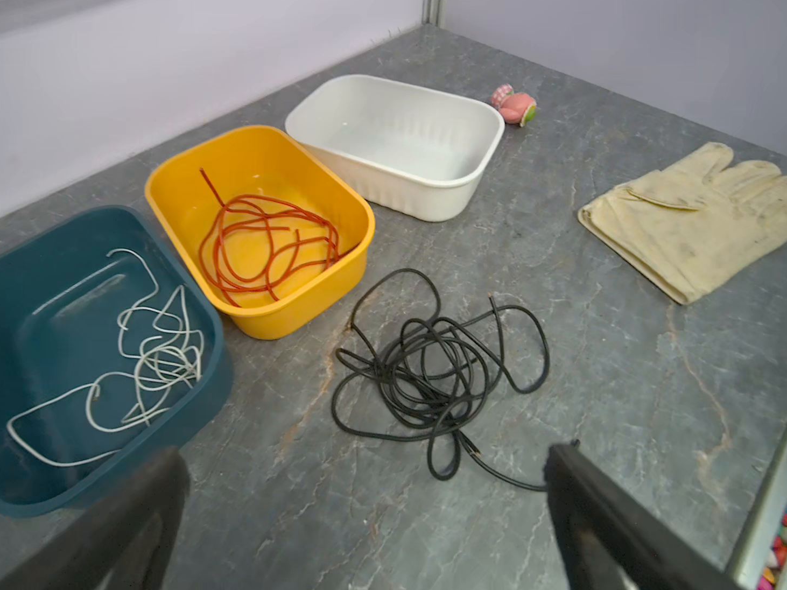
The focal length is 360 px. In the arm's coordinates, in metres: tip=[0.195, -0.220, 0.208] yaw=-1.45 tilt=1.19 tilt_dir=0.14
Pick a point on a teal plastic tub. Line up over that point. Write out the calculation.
Teal plastic tub: pixel (32, 314)
Spot straight below the gripper: (367, 556)
Gap right in the picture ≈ -0.325 m
Gap up in the picture ≈ 0.184 m
Picture right, in the arm's axes = (cos(yaw), sin(yaw)) = (cos(-1.45), sin(-1.45)) = (0.121, -0.993)
Picture up, in the arm's axes = (-sin(yaw), cos(yaw)) = (0.993, 0.121)
Move = gap right × picture right + gap up × picture up = -0.325 × (0.121, -0.993) + 0.184 × (0.993, 0.121) = (0.143, 0.345) m
Target = tip + move = (0.195, -0.220) + (0.143, 0.345) = (0.338, 0.125) m
Length of the move = √(0.143² + 0.345²) = 0.373 m
Lined up before moving (within 0.02 m)? 0.373 ≥ 0.02, so no
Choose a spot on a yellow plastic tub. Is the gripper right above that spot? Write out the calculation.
Yellow plastic tub: pixel (254, 161)
Spot straight below the gripper: (367, 556)
Gap right in the picture ≈ -0.129 m
Gap up in the picture ≈ 0.375 m
Picture right, in the arm's axes = (cos(yaw), sin(yaw)) = (cos(-1.45), sin(-1.45)) = (0.121, -0.993)
Picture up, in the arm's axes = (-sin(yaw), cos(yaw)) = (0.993, 0.121)
Move = gap right × picture right + gap up × picture up = -0.129 × (0.121, -0.993) + 0.375 × (0.993, 0.121) = (0.357, 0.173) m
Target = tip + move = (0.195, -0.220) + (0.357, 0.173) = (0.552, -0.047) m
Length of the move = √(0.357² + 0.173²) = 0.397 m
Lined up (within 0.02 m)? 0.397 ≥ 0.02, so no
